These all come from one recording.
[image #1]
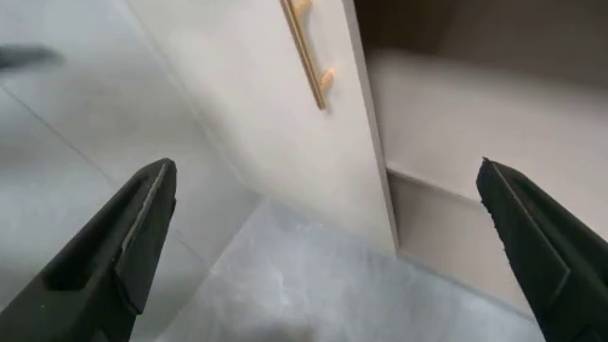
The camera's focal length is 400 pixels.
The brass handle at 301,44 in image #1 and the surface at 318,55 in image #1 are 3 cm apart.
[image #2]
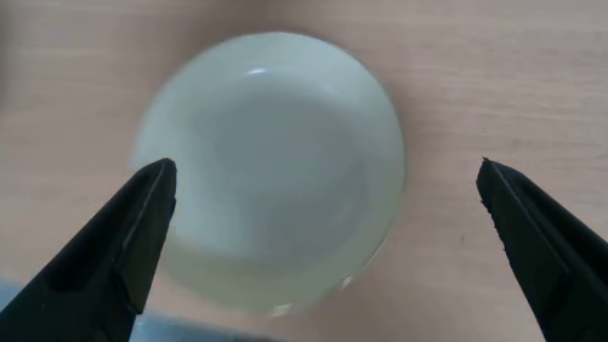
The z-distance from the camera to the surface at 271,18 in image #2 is 24 cm.
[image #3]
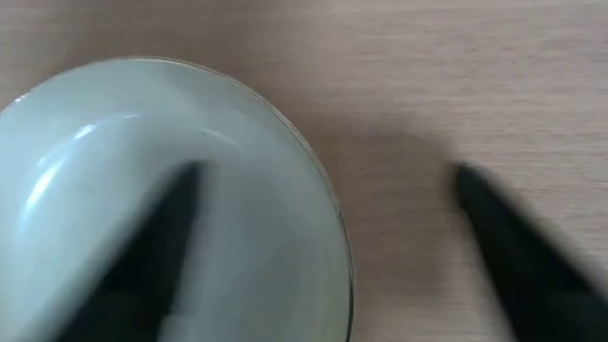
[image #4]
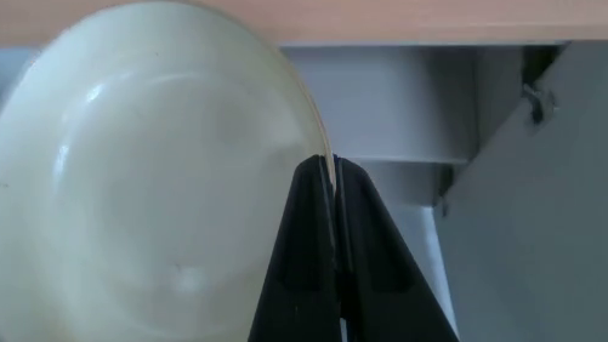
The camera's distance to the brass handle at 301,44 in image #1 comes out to 37 cm.
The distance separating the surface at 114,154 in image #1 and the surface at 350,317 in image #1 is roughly 60 cm.
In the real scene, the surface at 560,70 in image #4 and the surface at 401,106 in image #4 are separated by 29 cm, point to point.
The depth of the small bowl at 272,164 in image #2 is 21 cm.
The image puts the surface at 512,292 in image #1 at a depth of 69 cm.
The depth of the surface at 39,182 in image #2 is 23 cm.
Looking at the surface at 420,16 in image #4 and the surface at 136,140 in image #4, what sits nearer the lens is the surface at 136,140 in image #4.
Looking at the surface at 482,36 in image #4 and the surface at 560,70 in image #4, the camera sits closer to the surface at 482,36 in image #4.
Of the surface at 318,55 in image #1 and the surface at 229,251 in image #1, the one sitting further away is the surface at 229,251 in image #1.
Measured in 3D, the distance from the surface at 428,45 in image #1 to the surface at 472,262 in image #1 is 40 cm.
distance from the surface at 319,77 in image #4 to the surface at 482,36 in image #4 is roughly 40 cm
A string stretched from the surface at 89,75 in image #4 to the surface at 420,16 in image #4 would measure 18 cm.
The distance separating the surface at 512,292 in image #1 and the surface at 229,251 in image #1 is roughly 69 cm.
